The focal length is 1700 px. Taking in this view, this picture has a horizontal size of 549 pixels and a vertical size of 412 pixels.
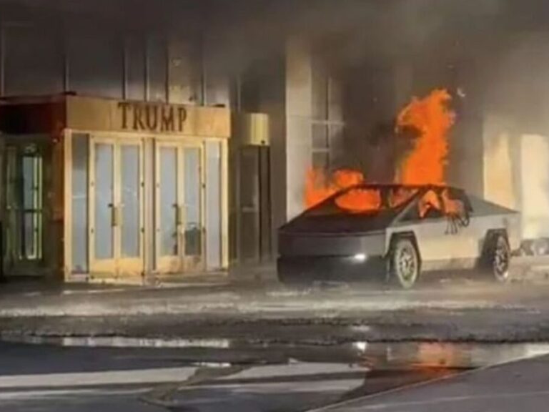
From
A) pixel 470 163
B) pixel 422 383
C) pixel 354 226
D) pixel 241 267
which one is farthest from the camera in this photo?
pixel 470 163

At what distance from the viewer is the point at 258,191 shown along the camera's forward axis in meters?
33.2

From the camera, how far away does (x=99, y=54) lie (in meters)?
30.0

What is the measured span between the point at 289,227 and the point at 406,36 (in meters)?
10.9

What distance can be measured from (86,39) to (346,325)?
14.5 metres

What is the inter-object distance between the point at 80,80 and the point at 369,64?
730 cm

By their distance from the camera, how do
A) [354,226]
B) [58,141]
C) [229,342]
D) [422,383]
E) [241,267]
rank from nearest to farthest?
[422,383] < [229,342] < [354,226] < [58,141] < [241,267]

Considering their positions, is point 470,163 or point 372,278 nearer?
point 372,278

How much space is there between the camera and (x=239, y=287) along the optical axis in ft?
80.2

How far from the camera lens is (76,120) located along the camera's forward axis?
88.3ft

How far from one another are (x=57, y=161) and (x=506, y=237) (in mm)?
7345

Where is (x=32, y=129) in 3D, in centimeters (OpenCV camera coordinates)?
(-384, -122, 2700)

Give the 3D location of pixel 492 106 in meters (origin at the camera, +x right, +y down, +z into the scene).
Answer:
(4.86, -2.22, 37.77)

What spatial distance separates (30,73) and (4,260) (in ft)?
10.6

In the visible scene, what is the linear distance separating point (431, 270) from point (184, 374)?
11.9 m

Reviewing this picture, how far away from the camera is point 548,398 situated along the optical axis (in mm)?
10240

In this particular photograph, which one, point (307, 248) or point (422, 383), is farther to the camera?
point (307, 248)

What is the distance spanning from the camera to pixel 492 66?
34.5 metres

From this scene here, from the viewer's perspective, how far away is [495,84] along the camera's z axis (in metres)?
35.8

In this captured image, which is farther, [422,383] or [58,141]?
[58,141]

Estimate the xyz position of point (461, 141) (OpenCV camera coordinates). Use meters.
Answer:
(4.12, -1.42, 37.34)

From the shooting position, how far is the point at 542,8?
3030 centimetres

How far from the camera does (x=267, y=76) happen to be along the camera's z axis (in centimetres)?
3298
